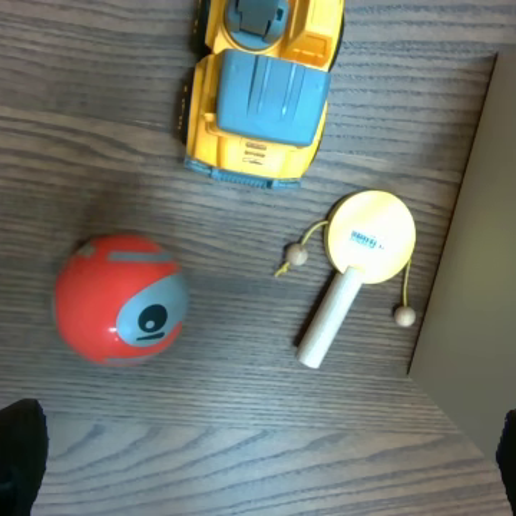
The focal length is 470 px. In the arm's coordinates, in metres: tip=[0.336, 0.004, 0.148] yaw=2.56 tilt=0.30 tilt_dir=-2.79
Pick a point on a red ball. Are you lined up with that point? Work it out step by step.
Red ball: pixel (122, 288)
Spot straight below the gripper: (220, 260)
Gap right in the picture ≈ -0.043 m
Gap up in the picture ≈ 0.002 m
Picture right, in the arm's axes = (cos(yaw), sin(yaw)) = (cos(2.56), sin(2.56)) = (-0.836, 0.549)
Picture up, in the arm's axes = (-sin(yaw), cos(yaw)) = (-0.549, -0.836)
Move = gap right × picture right + gap up × picture up = -0.043 × (-0.836, 0.549) + 0.002 × (-0.549, -0.836) = (0.035, -0.025) m
New position = tip + move = (0.336, 0.004) + (0.035, -0.025) = (0.371, -0.021) m
Distance to move = √(0.035² + (-0.025)²) = 0.043 m
Lined up (within 0.02 m)? 0.043 ≥ 0.02, so no
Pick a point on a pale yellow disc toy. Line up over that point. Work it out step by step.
Pale yellow disc toy: pixel (370, 235)
Spot straight below the gripper: (220, 260)
Gap right in the picture ≈ 0.079 m
Gap up in the picture ≈ 0.013 m
Picture right, in the arm's axes = (cos(yaw), sin(yaw)) = (cos(2.56), sin(2.56)) = (-0.836, 0.549)
Picture up, in the arm's axes = (-sin(yaw), cos(yaw)) = (-0.549, -0.836)
Move = gap right × picture right + gap up × picture up = 0.079 × (-0.836, 0.549) + 0.013 × (-0.549, -0.836) = (-0.073, 0.033) m
New position = tip + move = (0.336, 0.004) + (-0.073, 0.033) = (0.263, 0.037) m
Distance to move = √((-0.073)² + 0.033²) = 0.080 m
Lined up already (within 0.02 m)? 0.080 ≥ 0.02, so no
